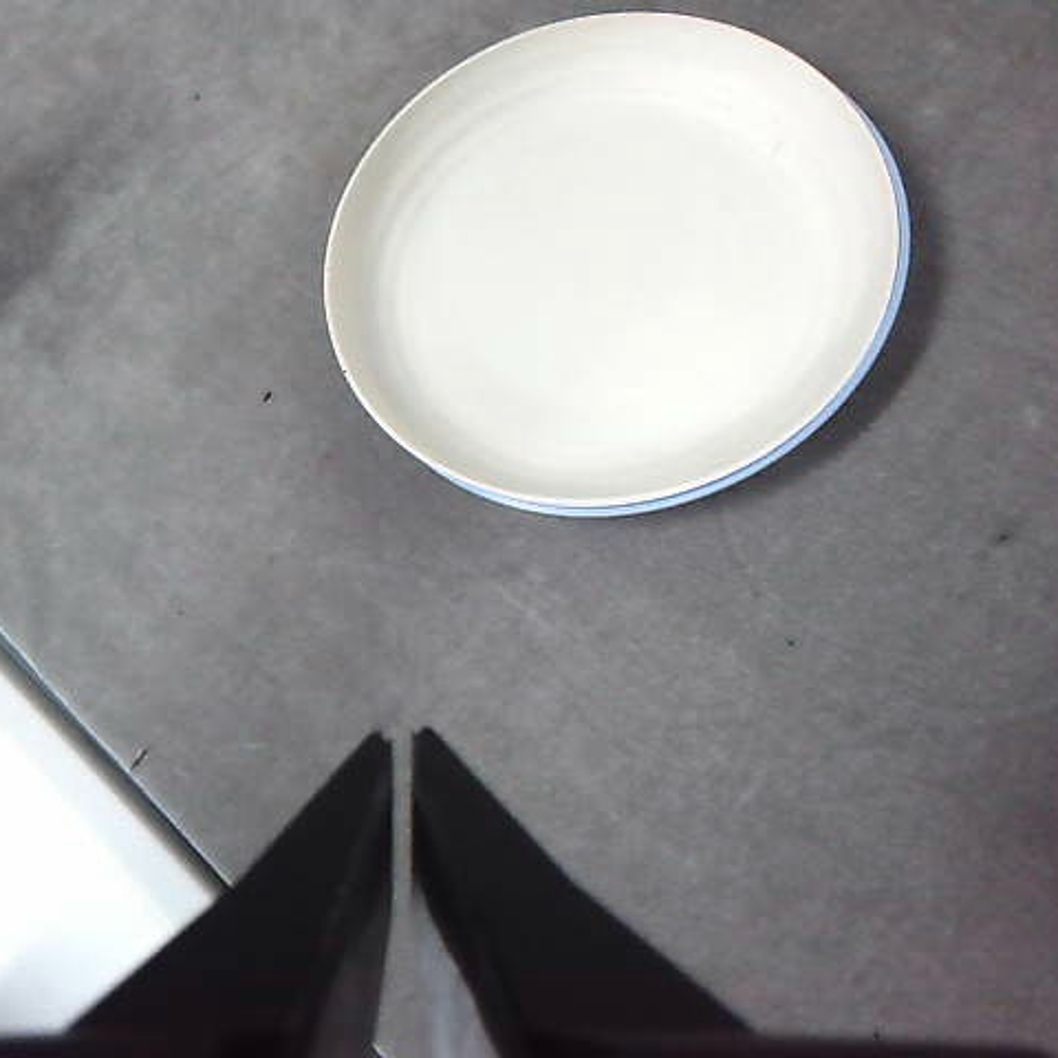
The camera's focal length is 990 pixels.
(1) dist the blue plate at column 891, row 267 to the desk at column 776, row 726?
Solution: 6.1 inches
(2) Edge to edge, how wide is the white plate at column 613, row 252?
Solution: About 7.8 inches across.
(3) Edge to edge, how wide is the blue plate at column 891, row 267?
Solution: It measures about 7.8 inches.
